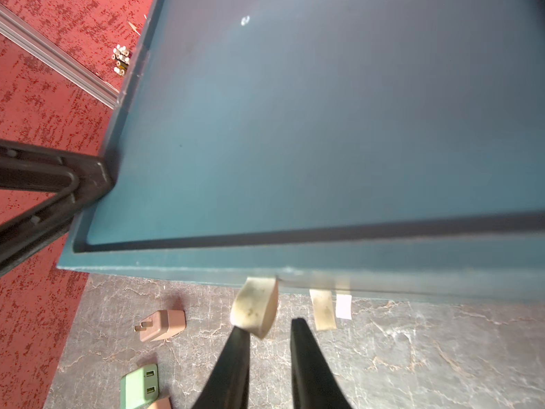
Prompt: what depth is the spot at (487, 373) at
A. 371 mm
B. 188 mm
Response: B

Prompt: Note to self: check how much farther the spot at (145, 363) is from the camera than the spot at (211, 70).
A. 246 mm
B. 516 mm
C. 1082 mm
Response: A

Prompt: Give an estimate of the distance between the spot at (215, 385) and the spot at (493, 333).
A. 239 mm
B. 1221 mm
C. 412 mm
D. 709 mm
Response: A

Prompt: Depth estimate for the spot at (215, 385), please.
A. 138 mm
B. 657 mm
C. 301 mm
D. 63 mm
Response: D

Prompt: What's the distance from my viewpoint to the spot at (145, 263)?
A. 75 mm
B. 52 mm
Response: A

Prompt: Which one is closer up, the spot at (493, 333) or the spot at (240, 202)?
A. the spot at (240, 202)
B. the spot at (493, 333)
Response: A

